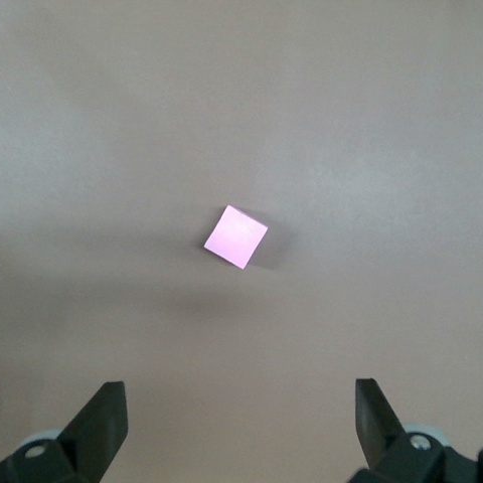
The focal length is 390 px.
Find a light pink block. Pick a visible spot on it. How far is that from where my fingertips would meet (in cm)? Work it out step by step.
Where the fingertips would meet: at (242, 384), depth ≈ 16.4 cm
Light pink block: at (235, 238), depth ≈ 49.9 cm
Ahead = object depth − fingertip depth = 49.9 − 16.4 = 33.5 cm
Right of the fingertips ≈ -3.0 cm
Down from the fingertips ≈ -6.5 cm
Distance = √(ahead² + right² + down²) = √(33.5² + (-3.0)² + (-6.5)²) = 34.3 cm
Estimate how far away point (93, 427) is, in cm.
12.0
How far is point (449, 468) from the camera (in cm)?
9.9
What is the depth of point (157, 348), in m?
0.577
